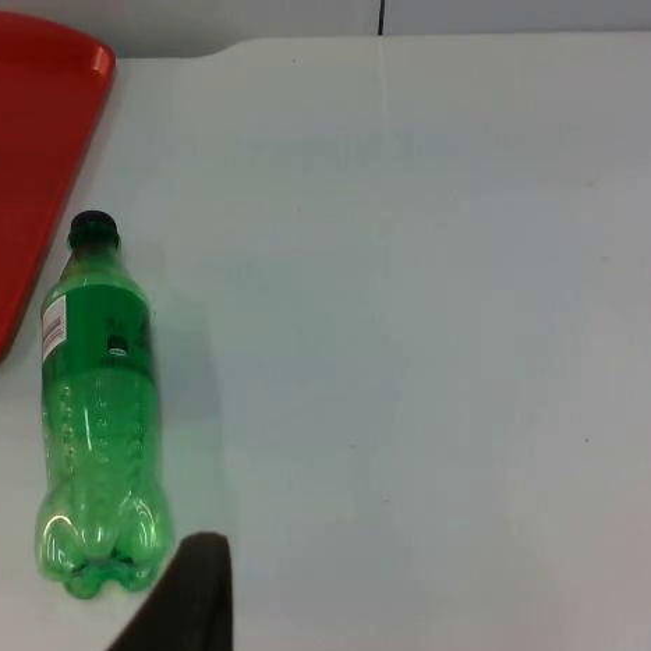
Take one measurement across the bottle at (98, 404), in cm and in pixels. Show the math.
True size ~ 5.7 cm
Opposite edges: (42, 404), (158, 404)
Size in the image = 158 - 42 = 116 px
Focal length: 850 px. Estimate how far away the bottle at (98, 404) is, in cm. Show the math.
Depth = focal length * true size / size in the image = 850 * 5.7 / 116 = 41.8 cm
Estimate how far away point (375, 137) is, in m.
0.632
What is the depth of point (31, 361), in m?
0.500
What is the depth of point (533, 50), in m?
0.701
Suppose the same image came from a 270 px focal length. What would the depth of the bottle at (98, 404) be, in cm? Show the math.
Depth = focal length * true size / size in the image = 270 * 5.7 / 116 = 13.3 cm
